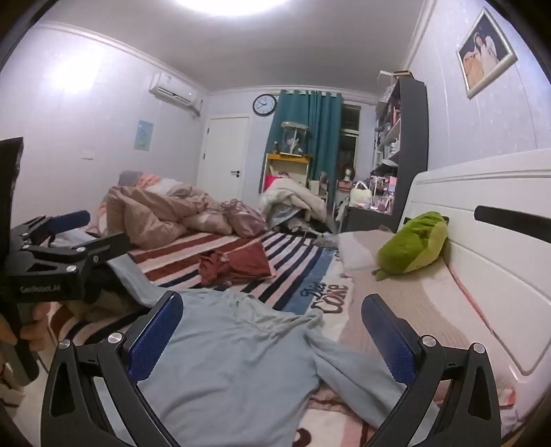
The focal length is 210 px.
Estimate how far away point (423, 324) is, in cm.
36.3
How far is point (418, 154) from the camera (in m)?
1.236
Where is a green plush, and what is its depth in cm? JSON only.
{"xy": [416, 246], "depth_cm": 60.1}
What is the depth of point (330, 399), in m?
0.269
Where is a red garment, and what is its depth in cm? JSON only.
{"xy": [245, 264], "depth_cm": 75.6}
